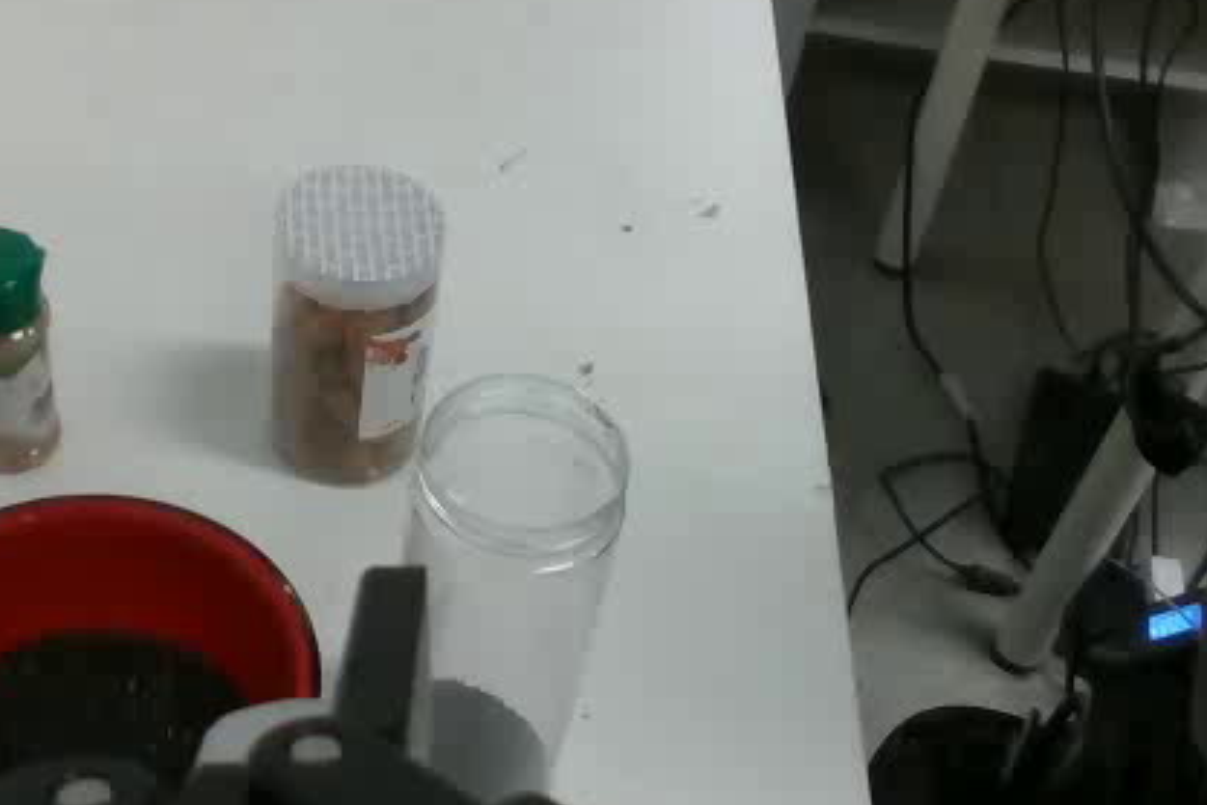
[request] From the red bowl seen at 21,571, which vertical direction in the image leads to the spice jar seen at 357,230? Choose up or down.
[A] up
[B] down
[reply] [A] up
[request] Moving the spice jar toward the red bowl seen at 21,571: is that a move to the left or to the right in this view?
[A] left
[B] right
[reply] [A] left
[request] is a 1 inch opening between the fingers wide enough for the spice jar?
[A] Yes
[B] No
[reply] [B] No
